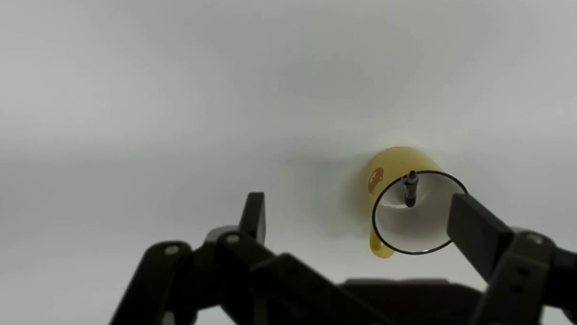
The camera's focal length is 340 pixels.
| deeper object, point (253, 89) vs point (481, 285) | point (481, 285) |
| the dark pen near (410, 191) depth | 13.4 inches |
| point (336, 168) camera range | 16.0 inches |
| 3D distance between point (494, 317) and the dark pen near (410, 191) | 11.0 inches |
| depth to point (494, 317) | 2.8 inches |
| distance between point (481, 285) and point (253, 89) | 15.8 inches |
